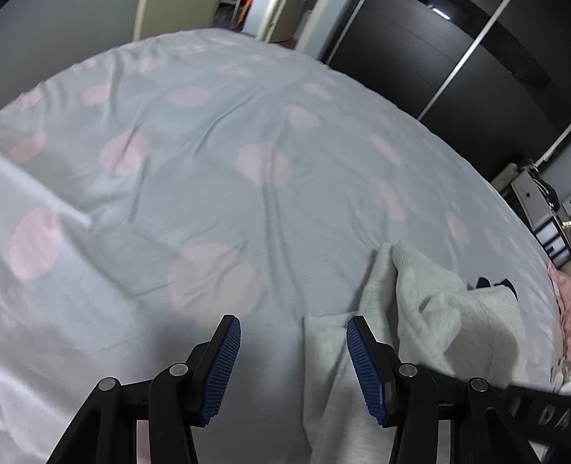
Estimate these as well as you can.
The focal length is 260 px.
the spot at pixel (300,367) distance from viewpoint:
168 millimeters
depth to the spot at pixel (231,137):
290 millimeters
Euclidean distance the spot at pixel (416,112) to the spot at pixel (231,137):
1618 millimeters
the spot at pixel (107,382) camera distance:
59 millimeters
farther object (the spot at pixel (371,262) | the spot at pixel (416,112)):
the spot at pixel (416,112)
